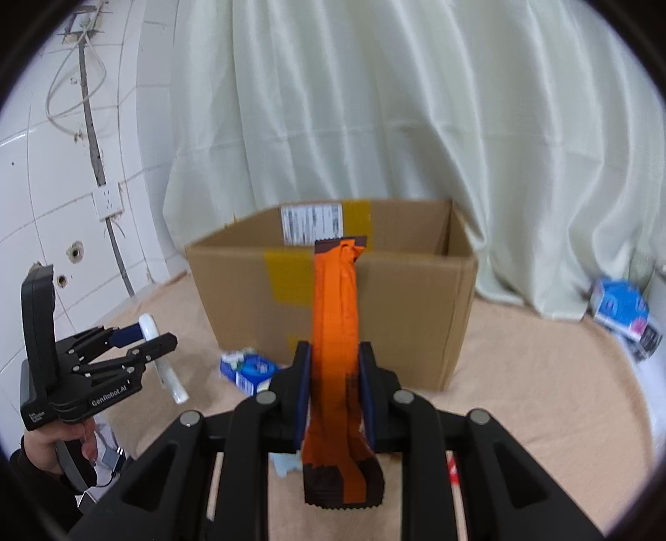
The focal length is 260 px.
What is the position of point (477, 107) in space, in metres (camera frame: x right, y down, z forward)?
(0.221, -0.269, 0.277)

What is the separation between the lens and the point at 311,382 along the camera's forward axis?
0.101 metres

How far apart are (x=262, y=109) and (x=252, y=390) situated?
0.455m

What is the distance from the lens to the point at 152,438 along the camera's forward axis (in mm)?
207

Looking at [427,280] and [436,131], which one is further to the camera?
[436,131]

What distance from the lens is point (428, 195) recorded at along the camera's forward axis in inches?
15.01

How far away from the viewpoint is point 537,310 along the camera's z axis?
0.331 metres

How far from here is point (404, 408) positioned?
2.72 inches

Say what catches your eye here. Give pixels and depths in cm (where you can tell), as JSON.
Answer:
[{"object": "tiled wall", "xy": [63, 167]}, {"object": "blue tissue pack", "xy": [246, 371], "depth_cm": 26.5}, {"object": "orange snack packet", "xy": [337, 333], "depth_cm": 11.1}, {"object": "curtain", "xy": [375, 125], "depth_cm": 38.5}, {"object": "clamp", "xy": [162, 358]}]

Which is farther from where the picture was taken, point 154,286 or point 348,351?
point 154,286

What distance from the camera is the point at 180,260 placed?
0.615 meters

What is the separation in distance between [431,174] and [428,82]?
5.84 inches

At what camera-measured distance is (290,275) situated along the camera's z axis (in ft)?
0.780

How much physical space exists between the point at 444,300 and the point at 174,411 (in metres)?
0.334

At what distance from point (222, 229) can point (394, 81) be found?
347 millimetres

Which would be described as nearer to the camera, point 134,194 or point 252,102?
point 252,102

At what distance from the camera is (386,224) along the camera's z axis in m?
0.426

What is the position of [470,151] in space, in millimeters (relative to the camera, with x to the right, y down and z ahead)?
(205, -198, 307)
